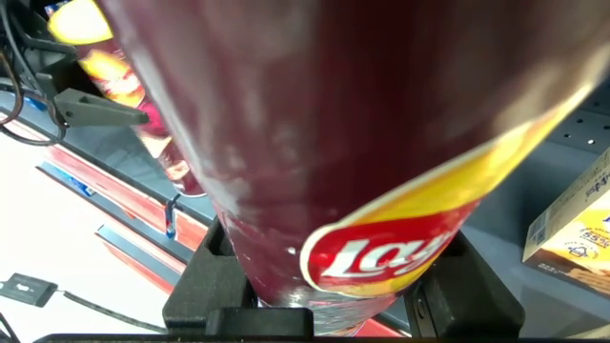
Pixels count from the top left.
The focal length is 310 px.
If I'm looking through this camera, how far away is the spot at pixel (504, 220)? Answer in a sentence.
The spot at pixel (504, 220) appears at a camera distance of 30.8 centimetres.

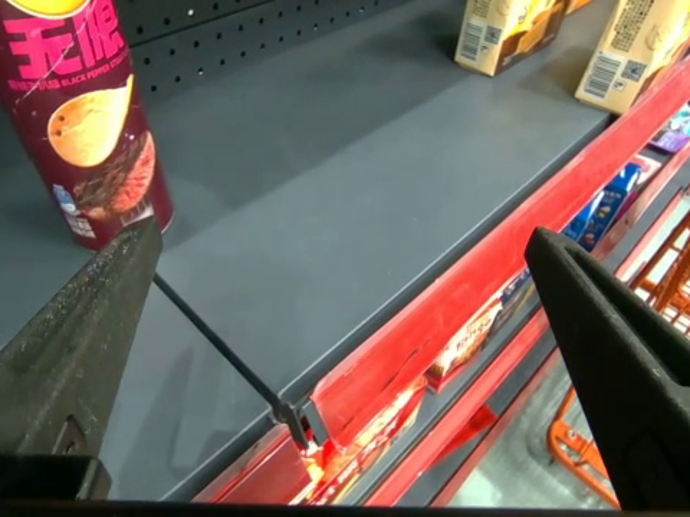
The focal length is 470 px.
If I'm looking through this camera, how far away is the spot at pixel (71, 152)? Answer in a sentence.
The spot at pixel (71, 152) appears at a camera distance of 22.5 centimetres.

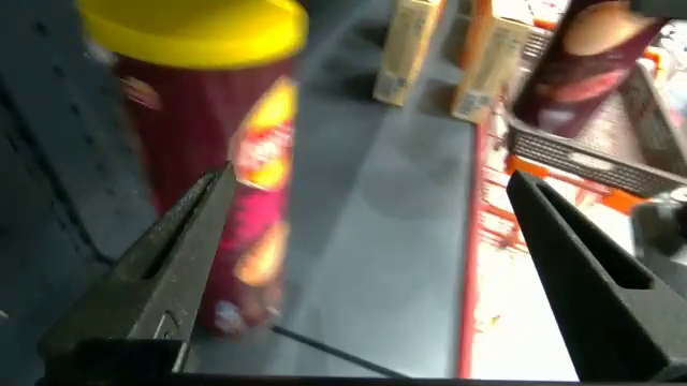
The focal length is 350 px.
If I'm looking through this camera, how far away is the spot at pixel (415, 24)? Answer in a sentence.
The spot at pixel (415, 24) appears at a camera distance of 41.3 centimetres.

